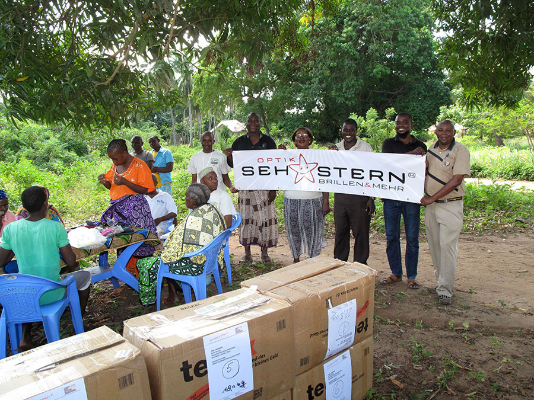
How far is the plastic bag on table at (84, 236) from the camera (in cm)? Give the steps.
Edges: (67, 236), (106, 239)
Actual span: about 36.5 cm
Span in pixels = sqrt((106 - 67)^2 + (239 - 236)^2) = 39 px
Focal length: about 400 px
Distance from the camera = focal length * actual span / span in pixels = 400 * 36.5 / 39 = 374.4 cm
